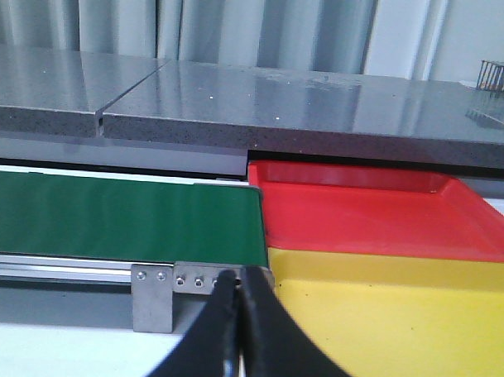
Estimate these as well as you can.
Prompt: how far to the bright yellow tray at x=413, y=326 from the fingertips
No need to be exact. Use a full sentence.
Response: From the end effector fingertips to the bright yellow tray at x=413, y=326 it is 314 millimetres.

Prompt: Need the left-right offset of the long glossy green conveyor belt at x=28, y=212 wrt the fingertips. No need to be exact. Use a full sentence.
Response: The lateral offset of the long glossy green conveyor belt at x=28, y=212 from the gripper fingertips is 195 millimetres to the left.

Prompt: What forward advance puts the fingertips level with the long glossy green conveyor belt at x=28, y=212? No need to be exact. Use a full sentence.
Response: For the fingertips to be even with the long glossy green conveyor belt at x=28, y=212, the arm must advance 245 millimetres.

